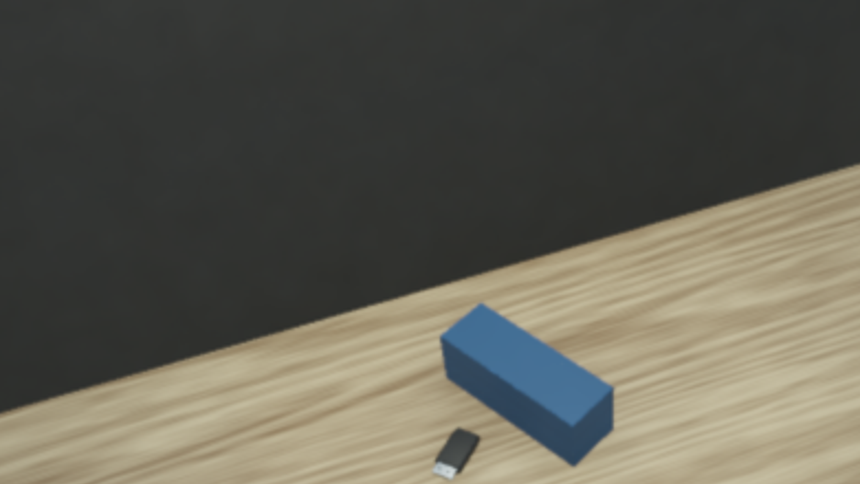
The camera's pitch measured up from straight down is 47 degrees.
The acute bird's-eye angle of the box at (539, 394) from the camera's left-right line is 46 degrees.
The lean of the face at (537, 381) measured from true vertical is 90 degrees.
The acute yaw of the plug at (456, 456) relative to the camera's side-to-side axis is 61 degrees.
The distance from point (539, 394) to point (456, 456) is 9.0 centimetres.
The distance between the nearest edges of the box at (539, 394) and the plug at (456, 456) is 3.0 centimetres.
